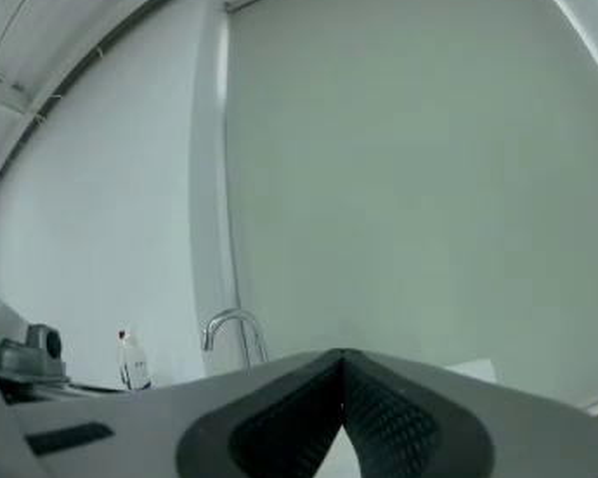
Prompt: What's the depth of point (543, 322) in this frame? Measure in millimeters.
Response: 589 mm

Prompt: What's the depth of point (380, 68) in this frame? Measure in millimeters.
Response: 855 mm

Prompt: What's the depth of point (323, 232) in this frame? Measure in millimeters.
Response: 888 mm

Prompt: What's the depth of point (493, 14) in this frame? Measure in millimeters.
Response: 682 mm

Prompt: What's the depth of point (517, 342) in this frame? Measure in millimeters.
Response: 618 mm

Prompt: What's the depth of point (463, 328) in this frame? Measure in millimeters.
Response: 690 mm

